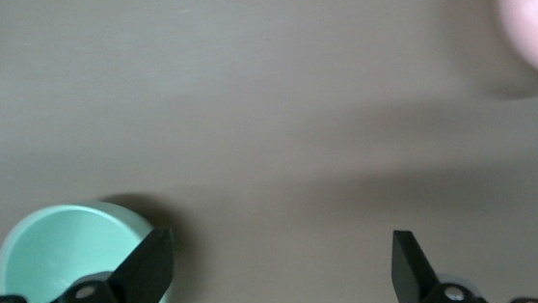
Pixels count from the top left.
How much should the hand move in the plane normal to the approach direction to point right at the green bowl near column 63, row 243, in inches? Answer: left: 8.1 in / down: 3.2 in
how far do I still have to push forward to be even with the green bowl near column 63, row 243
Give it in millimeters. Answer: 154 mm
